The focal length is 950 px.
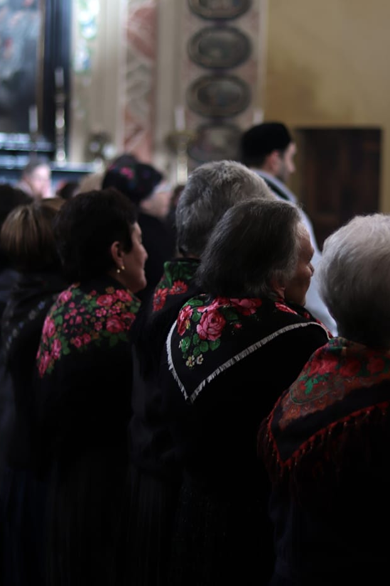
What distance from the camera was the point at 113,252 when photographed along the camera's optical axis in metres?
2.75

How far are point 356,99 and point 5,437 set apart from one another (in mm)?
6977

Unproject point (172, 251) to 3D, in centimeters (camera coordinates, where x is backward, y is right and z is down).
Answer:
(-362, -9, -16)

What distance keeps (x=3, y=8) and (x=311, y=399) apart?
9.54 meters

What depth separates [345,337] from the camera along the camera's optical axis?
1734 millimetres

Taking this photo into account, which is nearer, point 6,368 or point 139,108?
point 6,368

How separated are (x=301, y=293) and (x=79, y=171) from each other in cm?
772

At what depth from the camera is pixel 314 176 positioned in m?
10.5

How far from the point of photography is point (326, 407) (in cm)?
168

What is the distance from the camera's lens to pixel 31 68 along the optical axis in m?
10.4

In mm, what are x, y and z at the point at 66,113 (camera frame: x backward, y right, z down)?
(-10469, -1416, -1975)

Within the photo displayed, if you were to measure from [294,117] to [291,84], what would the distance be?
369 millimetres

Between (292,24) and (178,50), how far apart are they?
1308 mm

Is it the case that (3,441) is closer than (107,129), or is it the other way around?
(3,441)

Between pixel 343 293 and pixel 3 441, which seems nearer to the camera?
pixel 343 293

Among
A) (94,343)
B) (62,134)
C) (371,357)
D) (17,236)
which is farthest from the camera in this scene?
(62,134)

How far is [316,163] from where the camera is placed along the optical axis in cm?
1055

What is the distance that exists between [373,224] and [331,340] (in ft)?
0.75

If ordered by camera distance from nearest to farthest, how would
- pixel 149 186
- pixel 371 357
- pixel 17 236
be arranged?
pixel 371 357 → pixel 17 236 → pixel 149 186

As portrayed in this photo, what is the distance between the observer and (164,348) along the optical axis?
7.52ft

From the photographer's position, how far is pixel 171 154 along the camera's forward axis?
419 inches

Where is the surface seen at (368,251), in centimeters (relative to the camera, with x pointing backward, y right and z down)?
(-168, 31, -7)

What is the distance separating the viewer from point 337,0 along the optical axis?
10.2m
